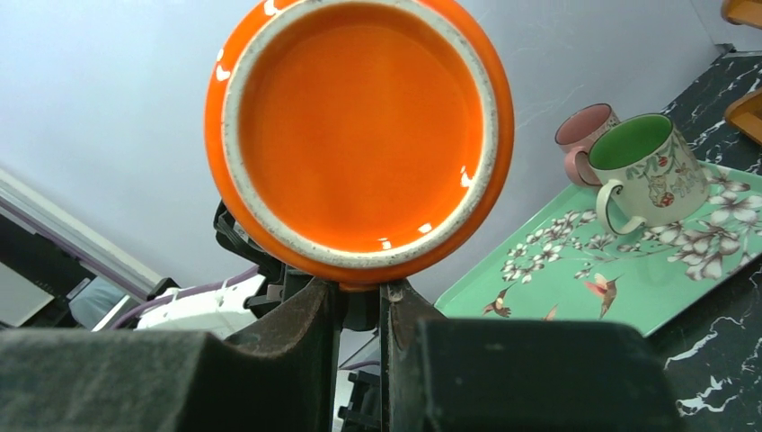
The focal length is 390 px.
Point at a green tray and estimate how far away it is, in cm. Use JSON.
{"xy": [533, 283], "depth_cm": 59.9}
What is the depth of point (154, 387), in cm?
3.0
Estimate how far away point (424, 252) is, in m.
0.11
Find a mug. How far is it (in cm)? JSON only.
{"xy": [643, 164], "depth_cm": 45.2}
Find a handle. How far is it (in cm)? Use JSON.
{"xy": [612, 188], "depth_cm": 47.4}
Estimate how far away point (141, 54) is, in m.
0.60
